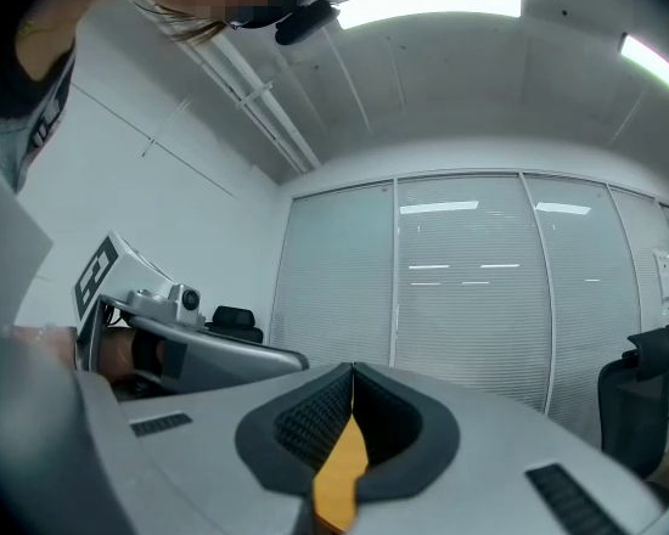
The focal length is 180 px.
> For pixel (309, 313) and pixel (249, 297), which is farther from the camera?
pixel (249, 297)
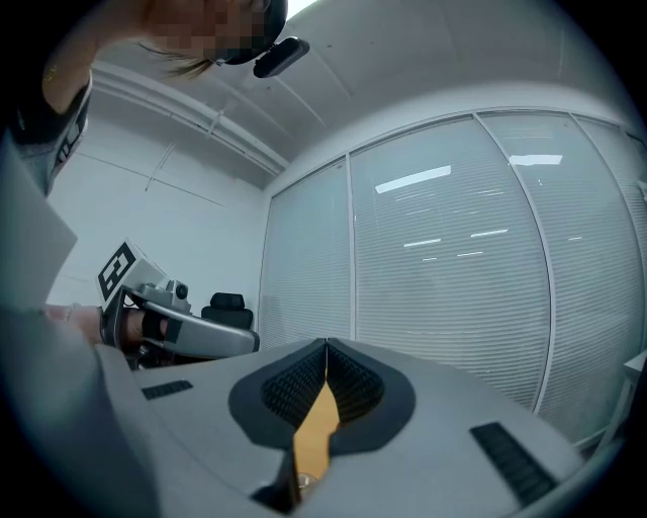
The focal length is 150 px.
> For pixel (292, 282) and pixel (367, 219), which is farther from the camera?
pixel (292, 282)
